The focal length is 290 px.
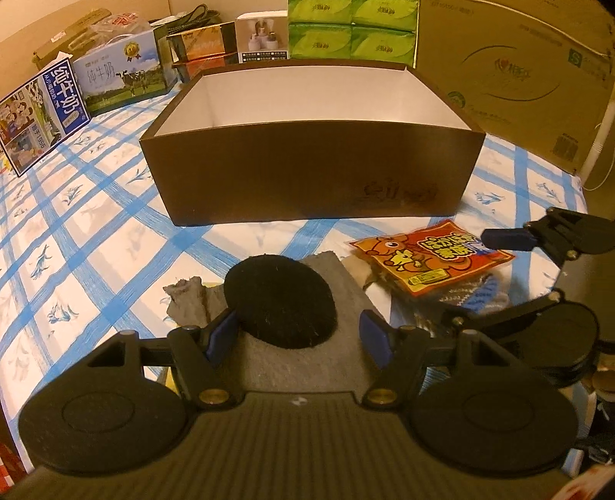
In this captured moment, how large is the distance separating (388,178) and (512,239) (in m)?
0.136

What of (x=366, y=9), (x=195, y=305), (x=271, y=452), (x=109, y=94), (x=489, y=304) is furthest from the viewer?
(x=109, y=94)

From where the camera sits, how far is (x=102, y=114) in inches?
24.82

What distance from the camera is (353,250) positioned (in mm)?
283

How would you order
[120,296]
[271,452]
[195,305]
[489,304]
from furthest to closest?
[120,296] > [489,304] > [195,305] > [271,452]

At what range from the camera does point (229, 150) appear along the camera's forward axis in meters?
0.243

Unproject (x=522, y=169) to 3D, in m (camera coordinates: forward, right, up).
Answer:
(0.380, 0.394, 0.132)

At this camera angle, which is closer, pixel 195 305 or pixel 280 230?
pixel 195 305

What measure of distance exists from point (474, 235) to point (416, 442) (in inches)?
12.27

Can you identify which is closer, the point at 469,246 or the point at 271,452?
the point at 271,452

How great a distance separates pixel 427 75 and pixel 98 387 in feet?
2.090

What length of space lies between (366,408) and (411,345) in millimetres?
37

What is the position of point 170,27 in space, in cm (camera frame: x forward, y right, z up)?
(98.9, -62.6, 104.7)

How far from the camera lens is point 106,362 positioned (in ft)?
0.235

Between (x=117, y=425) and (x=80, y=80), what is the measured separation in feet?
3.036

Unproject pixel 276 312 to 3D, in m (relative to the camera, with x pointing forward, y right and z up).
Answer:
(0.172, -0.014, -0.042)

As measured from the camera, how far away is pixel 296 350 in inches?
6.20

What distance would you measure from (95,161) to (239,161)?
40.7 cm

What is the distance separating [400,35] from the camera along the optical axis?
1.420ft

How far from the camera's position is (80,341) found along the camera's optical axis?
0.716ft

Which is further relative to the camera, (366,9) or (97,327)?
(366,9)

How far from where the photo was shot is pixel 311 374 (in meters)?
0.150

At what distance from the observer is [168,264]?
0.282 meters
